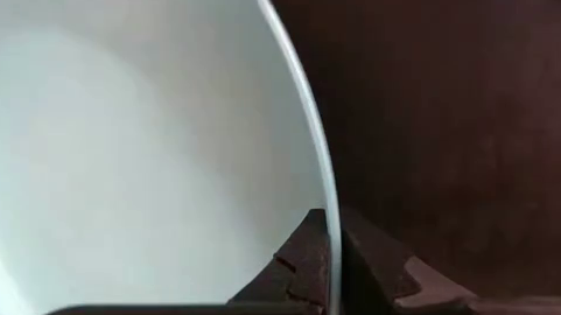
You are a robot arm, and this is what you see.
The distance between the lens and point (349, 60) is 13.9 cm.
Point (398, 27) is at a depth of 13.1 cm.
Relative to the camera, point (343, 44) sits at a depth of 14.0 cm.
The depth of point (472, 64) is 12.1 cm.
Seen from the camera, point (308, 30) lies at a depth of 14.6 cm.
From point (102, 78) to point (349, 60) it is 8.9 cm.
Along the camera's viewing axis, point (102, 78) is 13.7 cm out.
